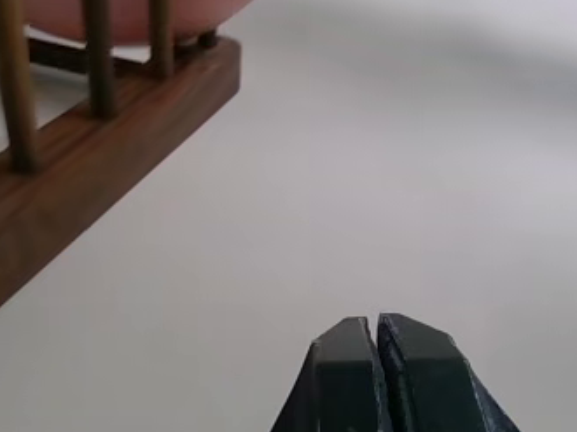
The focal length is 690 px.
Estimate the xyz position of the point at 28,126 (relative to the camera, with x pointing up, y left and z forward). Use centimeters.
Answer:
(2.1, 6.2, 16.9)

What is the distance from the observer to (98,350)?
15.1cm

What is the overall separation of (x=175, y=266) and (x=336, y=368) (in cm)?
10.8

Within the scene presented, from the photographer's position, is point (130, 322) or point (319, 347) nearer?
point (319, 347)

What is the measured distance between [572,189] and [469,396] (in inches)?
7.34

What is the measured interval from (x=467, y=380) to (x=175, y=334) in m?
0.095

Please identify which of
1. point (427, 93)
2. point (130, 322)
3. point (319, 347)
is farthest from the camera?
point (427, 93)

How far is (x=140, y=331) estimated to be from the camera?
15.8 centimetres

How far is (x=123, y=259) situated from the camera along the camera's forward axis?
0.591ft

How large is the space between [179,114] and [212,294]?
0.081 metres

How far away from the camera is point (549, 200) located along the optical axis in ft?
0.755

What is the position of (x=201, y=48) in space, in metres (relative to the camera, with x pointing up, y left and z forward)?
(0.061, 0.032, 0.260)

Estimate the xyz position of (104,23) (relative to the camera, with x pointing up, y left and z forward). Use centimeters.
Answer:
(5.2, 5.0, 19.3)

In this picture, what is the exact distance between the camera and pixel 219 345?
0.512 ft

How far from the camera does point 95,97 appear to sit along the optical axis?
20.2 centimetres

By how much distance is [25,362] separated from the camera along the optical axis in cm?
14.6

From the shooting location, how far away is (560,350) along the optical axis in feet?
0.544

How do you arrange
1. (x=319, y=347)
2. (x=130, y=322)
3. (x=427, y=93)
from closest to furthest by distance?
(x=319, y=347), (x=130, y=322), (x=427, y=93)

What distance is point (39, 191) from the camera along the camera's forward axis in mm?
170

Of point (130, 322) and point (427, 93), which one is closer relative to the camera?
point (130, 322)

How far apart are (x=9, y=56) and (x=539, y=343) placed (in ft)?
0.466
